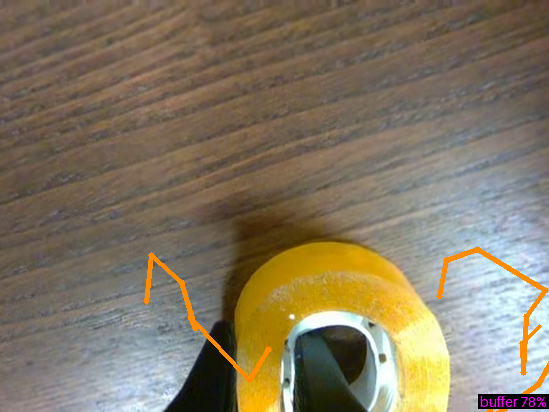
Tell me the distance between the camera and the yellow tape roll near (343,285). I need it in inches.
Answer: 3.2 in.
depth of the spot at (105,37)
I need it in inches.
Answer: 3.2 in.
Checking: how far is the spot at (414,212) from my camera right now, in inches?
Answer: 3.7 in.
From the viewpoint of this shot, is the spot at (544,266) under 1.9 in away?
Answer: No.
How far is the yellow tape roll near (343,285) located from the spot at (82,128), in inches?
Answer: 2.7 in.
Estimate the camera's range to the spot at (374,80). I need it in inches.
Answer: 3.3 in.
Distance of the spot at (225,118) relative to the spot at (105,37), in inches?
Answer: 1.2 in.
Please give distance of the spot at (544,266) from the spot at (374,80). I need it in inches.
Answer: 2.6 in.
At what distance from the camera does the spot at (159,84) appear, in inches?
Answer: 3.3 in.
